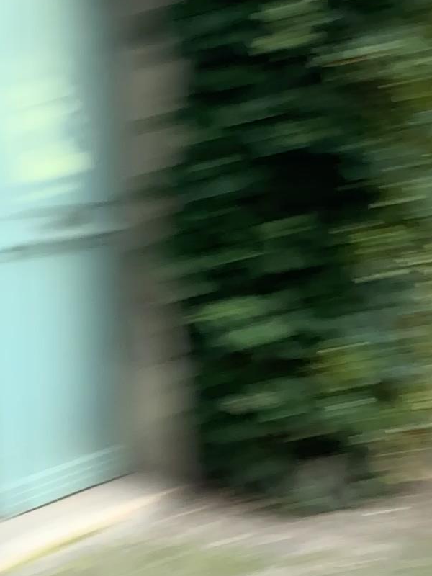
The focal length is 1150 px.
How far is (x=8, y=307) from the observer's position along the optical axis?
11.3 feet

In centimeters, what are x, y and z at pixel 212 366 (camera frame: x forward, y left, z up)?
(388, 1, -27)

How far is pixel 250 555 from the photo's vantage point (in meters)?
3.39

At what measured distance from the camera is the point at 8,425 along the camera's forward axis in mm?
3476

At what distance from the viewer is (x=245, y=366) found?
13.0 ft

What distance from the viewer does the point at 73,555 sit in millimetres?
3340

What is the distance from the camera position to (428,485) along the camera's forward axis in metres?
4.10

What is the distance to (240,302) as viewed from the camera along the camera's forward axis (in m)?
3.77

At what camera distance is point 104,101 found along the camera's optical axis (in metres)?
3.50

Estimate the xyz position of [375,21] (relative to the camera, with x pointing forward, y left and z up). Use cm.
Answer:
(361, -50, 84)

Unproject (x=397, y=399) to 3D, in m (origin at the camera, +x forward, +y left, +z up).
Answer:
(3.84, -0.60, -0.37)

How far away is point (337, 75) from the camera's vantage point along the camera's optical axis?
146 inches
